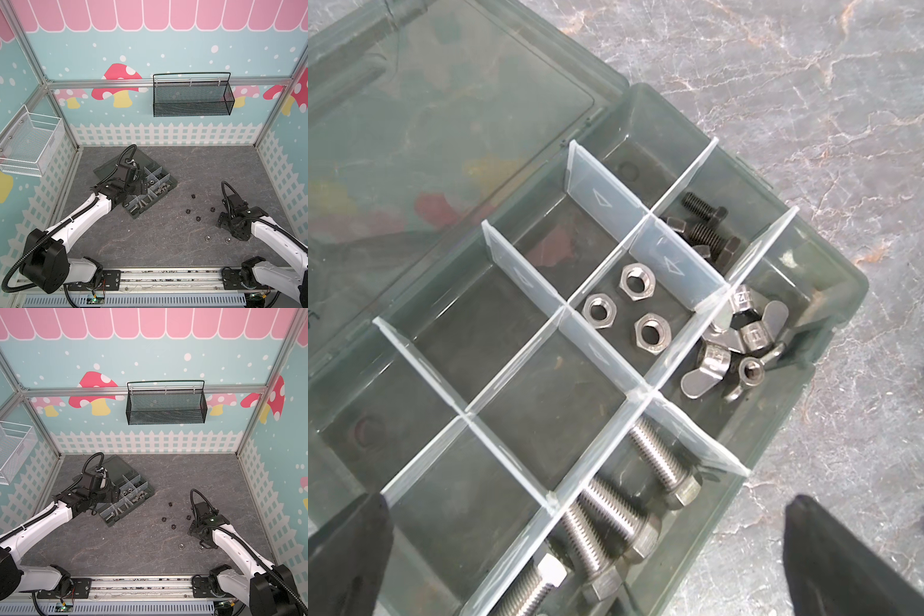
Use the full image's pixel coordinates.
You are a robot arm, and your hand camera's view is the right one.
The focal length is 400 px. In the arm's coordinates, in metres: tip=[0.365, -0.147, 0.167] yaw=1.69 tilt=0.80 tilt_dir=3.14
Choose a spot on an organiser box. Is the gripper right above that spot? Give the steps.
Organiser box: at (474, 319)
Going straight down, the gripper lands at: (547, 471)
Error right in the image ≈ -0.048 m
Error up in the image ≈ 0.087 m
Image right, in the arm's axes = (cos(yaw), sin(yaw)) = (cos(1.69), sin(1.69)) = (-0.119, 0.993)
Image up, in the arm's axes = (-sin(yaw), cos(yaw)) = (-0.993, -0.119)
Move = error right × image right + error up × image up = -0.048 × (-0.119, 0.993) + 0.087 × (-0.993, -0.119) = (-0.081, -0.058) m
Target = tip + move = (0.365, -0.147) + (-0.081, -0.058) = (0.284, -0.205) m
Distance to move = √((-0.081)² + (-0.058)²) = 0.100 m
Lined up (within 0.02 m)? 0.100 ≥ 0.02, so no
